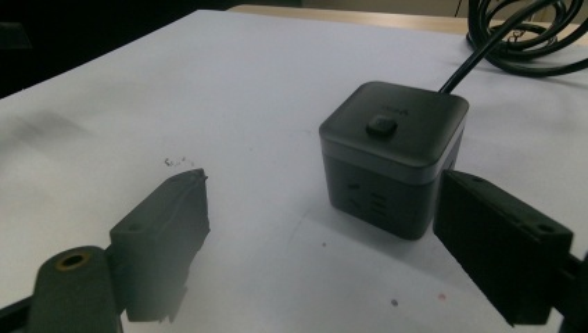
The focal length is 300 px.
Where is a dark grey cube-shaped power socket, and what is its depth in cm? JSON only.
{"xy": [390, 133], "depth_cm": 14.0}
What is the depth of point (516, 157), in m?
0.19
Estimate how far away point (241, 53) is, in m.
0.40
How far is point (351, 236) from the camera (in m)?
0.17
